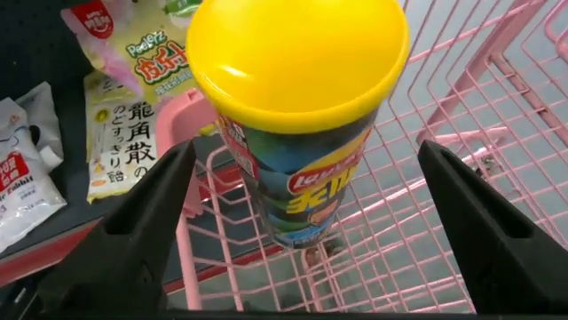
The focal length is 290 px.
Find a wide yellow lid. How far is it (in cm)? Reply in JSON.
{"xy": [296, 60], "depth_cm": 7.7}
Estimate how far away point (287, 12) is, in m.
0.083
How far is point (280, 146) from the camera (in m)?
0.085
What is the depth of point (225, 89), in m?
0.074
